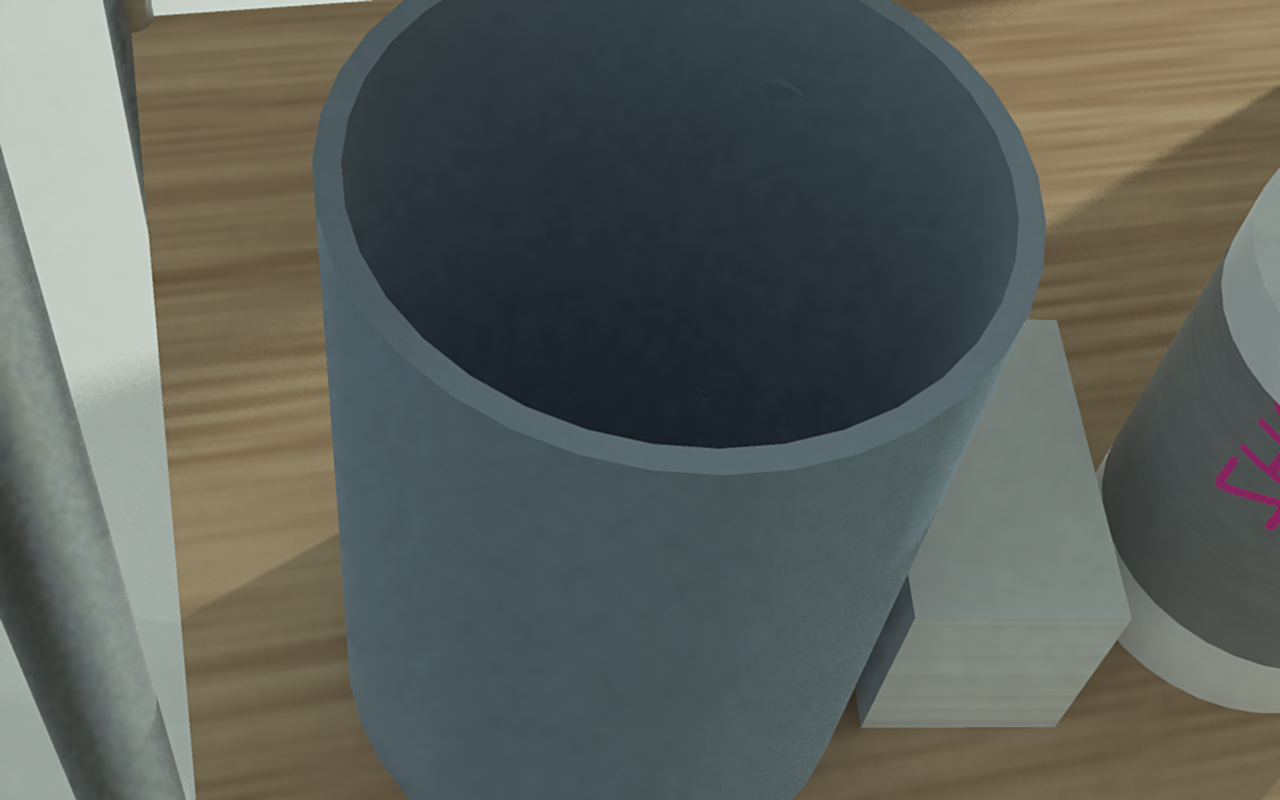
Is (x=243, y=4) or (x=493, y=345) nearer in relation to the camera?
(x=493, y=345)

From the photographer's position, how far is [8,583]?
11.8cm

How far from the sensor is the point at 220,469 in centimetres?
27.9

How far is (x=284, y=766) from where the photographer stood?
0.25 metres

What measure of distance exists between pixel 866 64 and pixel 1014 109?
0.16 meters

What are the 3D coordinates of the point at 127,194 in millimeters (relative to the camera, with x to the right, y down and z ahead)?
(-204, -82, 667)

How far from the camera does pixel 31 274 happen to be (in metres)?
0.10

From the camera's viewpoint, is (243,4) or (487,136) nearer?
(487,136)

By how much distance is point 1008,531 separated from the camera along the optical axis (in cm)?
24.5

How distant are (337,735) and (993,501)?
0.343 feet

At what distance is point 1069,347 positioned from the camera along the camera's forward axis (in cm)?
31.5

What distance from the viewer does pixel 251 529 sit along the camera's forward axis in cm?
27.3

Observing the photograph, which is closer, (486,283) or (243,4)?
(486,283)

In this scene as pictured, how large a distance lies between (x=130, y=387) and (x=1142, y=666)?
43.5 cm

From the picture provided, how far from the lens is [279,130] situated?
0.33 meters

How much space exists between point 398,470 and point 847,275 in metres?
0.08

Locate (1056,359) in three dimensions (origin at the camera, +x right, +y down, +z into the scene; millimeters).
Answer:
(66, -6, 266)
